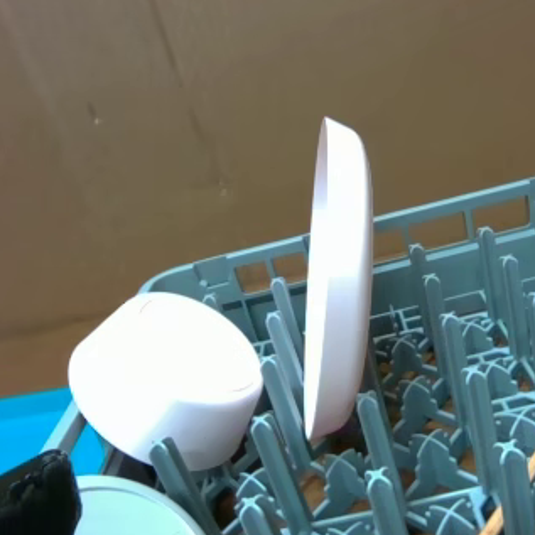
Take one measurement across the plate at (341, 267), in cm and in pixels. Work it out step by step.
Actual span ≈ 14.9 cm
Edge pixels: (331, 432), (347, 127)
Span in the image = √((347 − 331)² + (432 − 127)²) = 305 px
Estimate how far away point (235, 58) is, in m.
0.543
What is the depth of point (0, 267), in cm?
65.2
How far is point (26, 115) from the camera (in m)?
0.572
